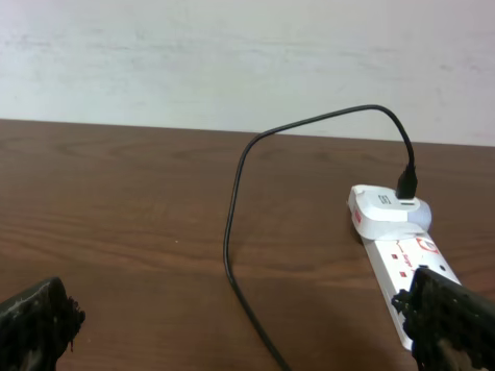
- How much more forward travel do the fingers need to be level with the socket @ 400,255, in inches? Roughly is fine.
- 7 inches.
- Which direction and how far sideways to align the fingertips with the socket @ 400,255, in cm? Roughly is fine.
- Right: 16 centimeters.
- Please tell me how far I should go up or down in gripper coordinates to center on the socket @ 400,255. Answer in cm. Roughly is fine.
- Down: 12 centimeters.
